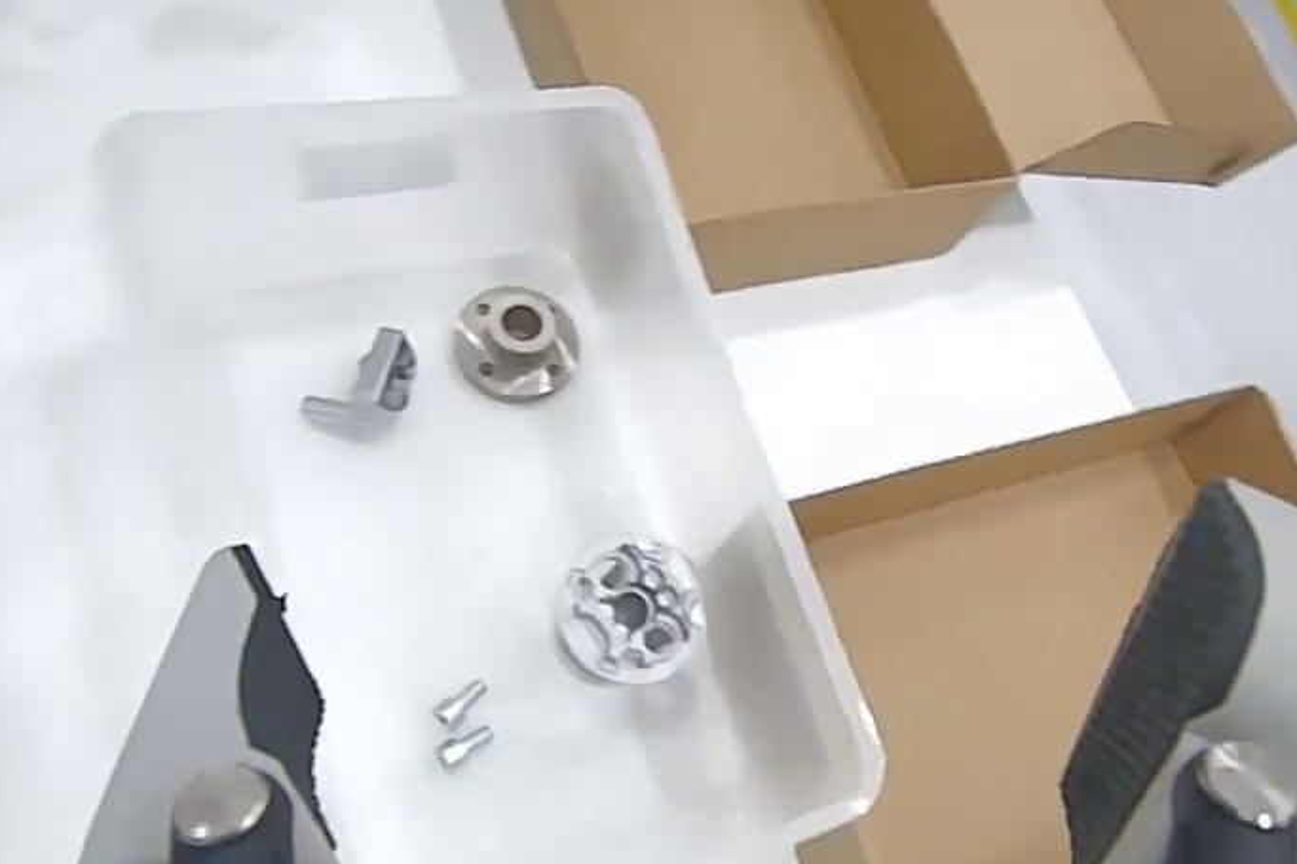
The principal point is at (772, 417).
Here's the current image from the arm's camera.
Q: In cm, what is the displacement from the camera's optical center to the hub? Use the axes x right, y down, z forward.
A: (-11.0, -5.1, 41.3)
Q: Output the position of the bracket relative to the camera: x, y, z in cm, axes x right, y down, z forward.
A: (-15.4, -3.4, 38.0)
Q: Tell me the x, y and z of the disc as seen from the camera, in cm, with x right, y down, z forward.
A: (-5.6, 6.9, 39.8)
